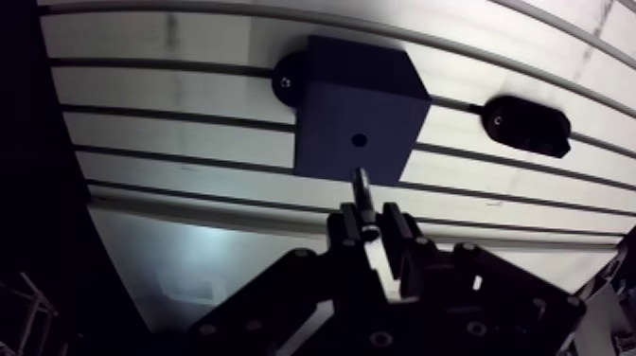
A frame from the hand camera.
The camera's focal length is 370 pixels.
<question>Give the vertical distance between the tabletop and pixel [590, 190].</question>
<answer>0 cm</answer>
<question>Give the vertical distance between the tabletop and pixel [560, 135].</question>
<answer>3 cm</answer>
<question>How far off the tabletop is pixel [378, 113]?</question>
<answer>7 cm</answer>
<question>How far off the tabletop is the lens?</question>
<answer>25 cm</answer>
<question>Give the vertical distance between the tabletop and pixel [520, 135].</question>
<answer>3 cm</answer>
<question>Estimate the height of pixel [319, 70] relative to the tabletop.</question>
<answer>6 cm</answer>
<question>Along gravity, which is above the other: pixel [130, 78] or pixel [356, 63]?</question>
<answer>pixel [356, 63]</answer>
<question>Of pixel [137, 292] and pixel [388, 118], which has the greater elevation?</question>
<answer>pixel [388, 118]</answer>
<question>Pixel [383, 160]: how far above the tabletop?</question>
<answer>7 cm</answer>
